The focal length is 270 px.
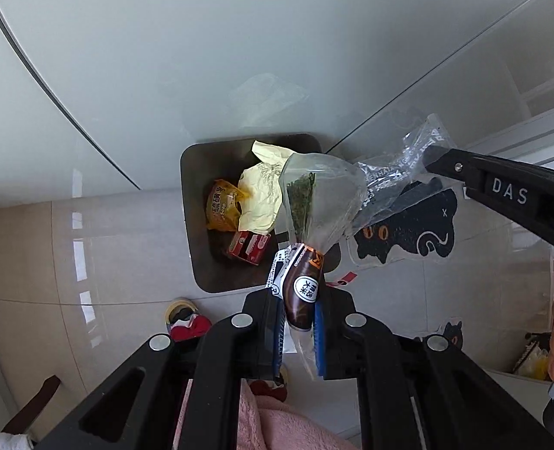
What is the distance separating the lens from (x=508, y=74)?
0.188 meters

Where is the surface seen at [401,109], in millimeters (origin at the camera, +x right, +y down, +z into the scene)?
(167, -156, 307)

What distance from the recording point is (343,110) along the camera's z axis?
11.95 inches

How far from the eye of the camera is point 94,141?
278 millimetres

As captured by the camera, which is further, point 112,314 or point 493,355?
point 493,355

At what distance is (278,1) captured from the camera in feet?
0.410

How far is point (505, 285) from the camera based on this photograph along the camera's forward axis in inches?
39.94

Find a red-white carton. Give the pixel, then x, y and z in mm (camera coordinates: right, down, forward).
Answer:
[250,248], at (-45, 38, 441)

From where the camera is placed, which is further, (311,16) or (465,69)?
(465,69)

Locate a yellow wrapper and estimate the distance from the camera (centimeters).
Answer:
(223,205), 41.9 centimeters

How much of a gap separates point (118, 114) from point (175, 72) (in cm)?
9.6

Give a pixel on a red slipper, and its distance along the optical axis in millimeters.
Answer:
[180,308], 623 millimeters

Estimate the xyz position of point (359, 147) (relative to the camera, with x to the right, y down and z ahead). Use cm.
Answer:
(15.1, -14.4, 46.1)

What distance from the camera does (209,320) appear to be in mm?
607

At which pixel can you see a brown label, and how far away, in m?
[303, 284], 0.097 m

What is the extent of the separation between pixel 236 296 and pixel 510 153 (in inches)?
41.60

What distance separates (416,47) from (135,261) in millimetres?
718

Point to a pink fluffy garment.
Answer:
(294, 442)

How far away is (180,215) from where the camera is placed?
2.180 feet

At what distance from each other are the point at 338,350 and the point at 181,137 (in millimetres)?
334

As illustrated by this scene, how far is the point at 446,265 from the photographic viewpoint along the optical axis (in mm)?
880

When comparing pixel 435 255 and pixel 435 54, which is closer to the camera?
pixel 435 54

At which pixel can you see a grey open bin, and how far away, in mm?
[195, 226], 330 mm
